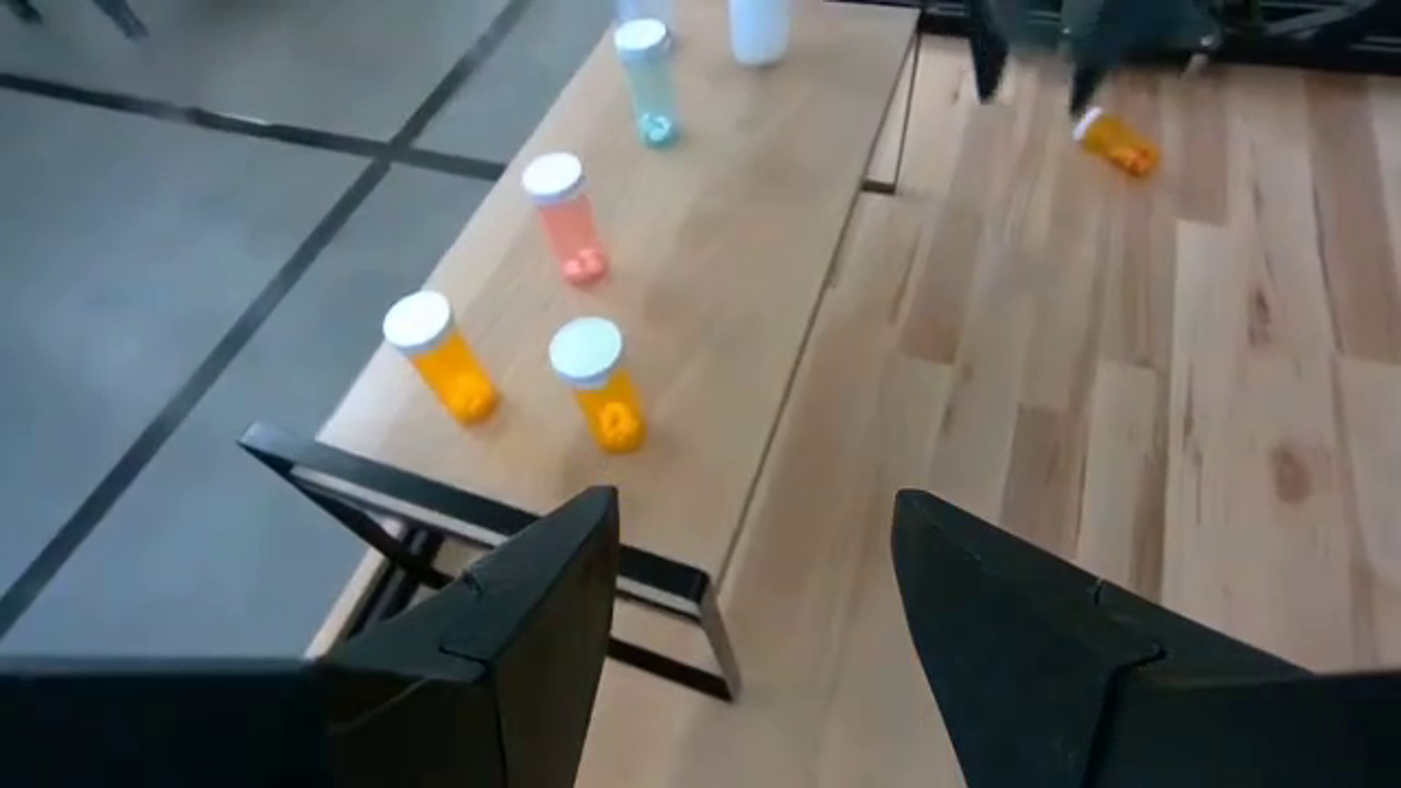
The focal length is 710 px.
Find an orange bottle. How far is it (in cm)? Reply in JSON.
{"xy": [1106, 138], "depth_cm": 54.9}
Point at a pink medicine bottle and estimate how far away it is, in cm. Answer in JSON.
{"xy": [552, 178], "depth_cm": 30.5}
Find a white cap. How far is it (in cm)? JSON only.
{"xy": [585, 346], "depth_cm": 25.4}
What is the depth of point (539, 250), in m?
0.369
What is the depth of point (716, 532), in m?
0.277
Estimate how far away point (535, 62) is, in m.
2.207
